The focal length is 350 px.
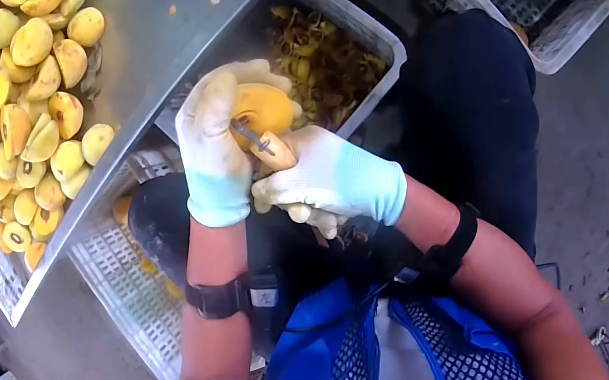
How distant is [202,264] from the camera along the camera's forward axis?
0.321 m

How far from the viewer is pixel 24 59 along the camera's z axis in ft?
1.161

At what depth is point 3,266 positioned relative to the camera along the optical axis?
2.129 feet

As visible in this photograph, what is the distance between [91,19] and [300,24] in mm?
448

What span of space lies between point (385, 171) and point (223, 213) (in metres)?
0.145

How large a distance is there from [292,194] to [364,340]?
0.521ft

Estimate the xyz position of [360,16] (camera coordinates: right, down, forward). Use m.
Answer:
(0.089, -0.242, 0.452)

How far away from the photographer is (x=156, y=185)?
42.7 cm

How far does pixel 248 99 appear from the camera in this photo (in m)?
0.281

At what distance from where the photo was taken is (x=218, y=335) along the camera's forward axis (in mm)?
327

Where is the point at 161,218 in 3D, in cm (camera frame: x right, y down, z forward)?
(-17.5, 3.4, 40.9)

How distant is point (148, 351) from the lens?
2.466ft

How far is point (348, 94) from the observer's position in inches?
27.27

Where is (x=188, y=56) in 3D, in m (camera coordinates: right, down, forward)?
(-0.123, -0.152, 0.361)

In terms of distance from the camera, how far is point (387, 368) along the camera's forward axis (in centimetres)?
27.3

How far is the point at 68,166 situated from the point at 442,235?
506 millimetres
